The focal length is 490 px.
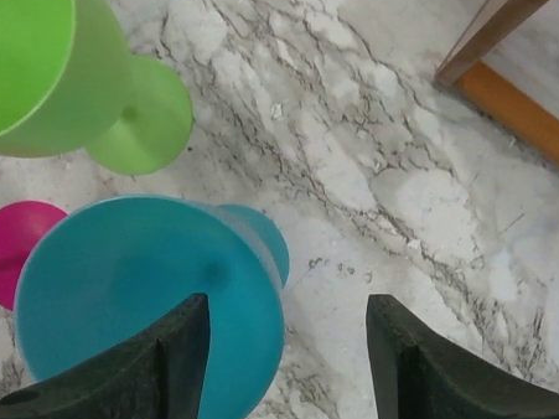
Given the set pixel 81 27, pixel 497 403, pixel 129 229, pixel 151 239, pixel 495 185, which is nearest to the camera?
pixel 497 403

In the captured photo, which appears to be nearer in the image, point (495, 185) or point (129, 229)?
point (129, 229)

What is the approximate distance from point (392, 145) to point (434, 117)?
0.033m

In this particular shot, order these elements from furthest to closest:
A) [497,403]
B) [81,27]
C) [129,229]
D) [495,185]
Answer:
[495,185] > [129,229] > [81,27] > [497,403]

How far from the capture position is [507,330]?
30.9 cm

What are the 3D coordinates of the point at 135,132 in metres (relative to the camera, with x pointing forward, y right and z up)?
(0.317, -0.090, 0.048)

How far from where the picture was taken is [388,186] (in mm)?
313

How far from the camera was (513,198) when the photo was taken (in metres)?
0.308

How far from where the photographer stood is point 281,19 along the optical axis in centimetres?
31.6

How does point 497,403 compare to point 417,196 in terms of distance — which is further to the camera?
point 417,196

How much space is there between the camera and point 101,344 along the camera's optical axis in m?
0.190

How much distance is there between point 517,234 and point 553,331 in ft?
0.228

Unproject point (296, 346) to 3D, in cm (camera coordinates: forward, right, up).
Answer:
(31.7, 1.2, -9.0)

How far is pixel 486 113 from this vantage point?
30.9 centimetres

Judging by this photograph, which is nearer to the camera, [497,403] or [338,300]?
[497,403]

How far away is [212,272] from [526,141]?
0.214 metres

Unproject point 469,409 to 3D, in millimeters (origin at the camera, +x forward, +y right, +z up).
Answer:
(59, 24, -25)

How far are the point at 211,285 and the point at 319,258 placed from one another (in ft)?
0.271

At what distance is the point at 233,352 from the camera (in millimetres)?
205

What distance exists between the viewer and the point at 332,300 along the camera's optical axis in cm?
31.5

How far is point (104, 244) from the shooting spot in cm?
18.6

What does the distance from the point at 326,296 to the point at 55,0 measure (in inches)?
8.49

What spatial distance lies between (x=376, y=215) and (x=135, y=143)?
16.0cm
